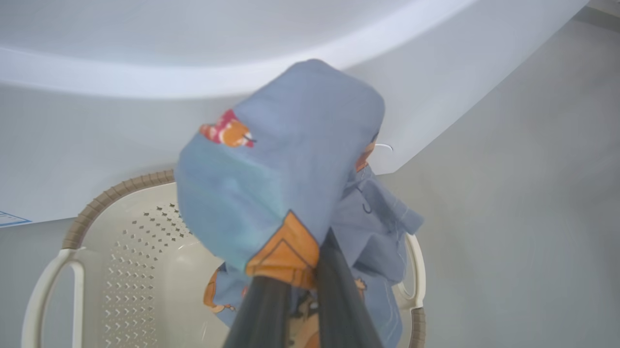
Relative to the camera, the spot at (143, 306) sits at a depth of 264 mm.
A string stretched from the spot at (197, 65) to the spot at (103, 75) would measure 56 mm.
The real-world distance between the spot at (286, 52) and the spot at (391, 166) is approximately 317 mm.
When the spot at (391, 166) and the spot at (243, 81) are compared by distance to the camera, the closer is the spot at (243, 81).
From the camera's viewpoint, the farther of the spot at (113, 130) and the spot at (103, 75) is the spot at (113, 130).
